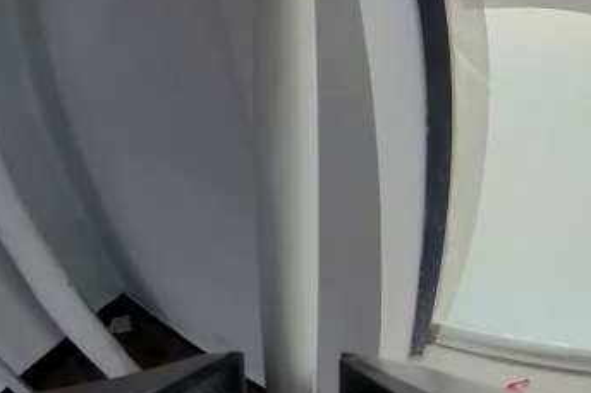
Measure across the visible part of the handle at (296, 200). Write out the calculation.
Actual size: about 1.8 cm
Opposite edges: (257, 202), (319, 200)
Apparent size = sqrt((319 - 257)^2 + (202 - 200)^2) = 62 px
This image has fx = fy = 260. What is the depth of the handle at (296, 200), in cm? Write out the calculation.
Depth = focal length * actual size / apparent size = 260 * 1.8 / 62 = 7.5 cm
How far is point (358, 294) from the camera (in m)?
0.21
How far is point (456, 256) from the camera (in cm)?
49.4
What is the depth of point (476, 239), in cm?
45.6
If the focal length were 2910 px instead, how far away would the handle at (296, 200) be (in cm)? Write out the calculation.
Depth = focal length * actual size / apparent size = 2910 * 1.8 / 62 = 84.5 cm
